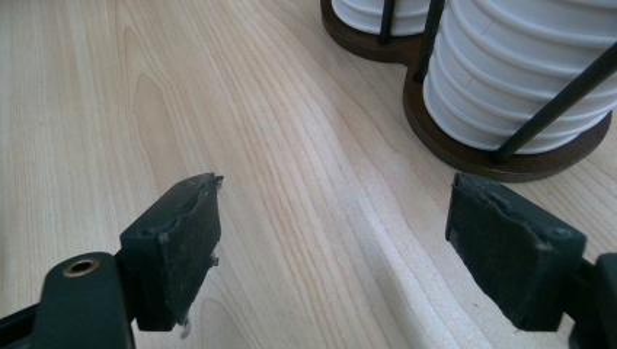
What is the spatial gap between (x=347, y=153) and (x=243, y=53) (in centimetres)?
11.3

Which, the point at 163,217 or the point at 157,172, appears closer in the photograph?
the point at 163,217

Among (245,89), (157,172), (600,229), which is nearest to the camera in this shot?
(600,229)

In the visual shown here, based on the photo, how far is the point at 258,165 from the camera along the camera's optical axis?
0.623ft

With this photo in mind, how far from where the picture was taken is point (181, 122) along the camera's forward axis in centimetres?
21.0

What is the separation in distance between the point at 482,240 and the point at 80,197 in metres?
0.218

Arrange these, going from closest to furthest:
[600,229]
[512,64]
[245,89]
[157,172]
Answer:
[512,64]
[600,229]
[157,172]
[245,89]

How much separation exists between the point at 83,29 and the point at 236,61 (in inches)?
5.85

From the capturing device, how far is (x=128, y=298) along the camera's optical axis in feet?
0.217

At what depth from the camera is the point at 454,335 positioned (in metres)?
0.141

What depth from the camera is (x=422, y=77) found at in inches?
7.27

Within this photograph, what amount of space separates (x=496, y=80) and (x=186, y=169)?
0.169 metres

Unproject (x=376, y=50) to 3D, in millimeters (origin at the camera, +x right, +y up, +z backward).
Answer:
(45, 81, -206)

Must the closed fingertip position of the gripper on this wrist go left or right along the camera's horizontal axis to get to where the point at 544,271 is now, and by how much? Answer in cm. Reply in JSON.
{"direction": "right", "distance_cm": 3.8}

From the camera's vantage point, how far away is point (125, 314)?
5.2 cm

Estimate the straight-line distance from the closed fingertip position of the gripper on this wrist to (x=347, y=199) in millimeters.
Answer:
64

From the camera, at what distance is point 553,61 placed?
109 mm

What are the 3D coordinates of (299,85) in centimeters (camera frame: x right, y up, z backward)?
(-0.6, 6.0, -21.2)

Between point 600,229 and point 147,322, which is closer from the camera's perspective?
point 147,322

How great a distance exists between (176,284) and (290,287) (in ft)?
0.317

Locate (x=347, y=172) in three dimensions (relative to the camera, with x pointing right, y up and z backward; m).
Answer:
(0.022, 0.001, -0.181)

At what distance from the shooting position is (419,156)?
180 millimetres

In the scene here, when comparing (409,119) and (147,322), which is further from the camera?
(409,119)

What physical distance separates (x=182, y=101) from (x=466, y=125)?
17.9 cm

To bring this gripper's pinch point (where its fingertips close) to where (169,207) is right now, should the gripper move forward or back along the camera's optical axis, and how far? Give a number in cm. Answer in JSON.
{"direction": "back", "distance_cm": 3.7}

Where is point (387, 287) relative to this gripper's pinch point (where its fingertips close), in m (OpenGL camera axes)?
(0.030, -0.048, -0.041)

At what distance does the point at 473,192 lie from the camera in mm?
82
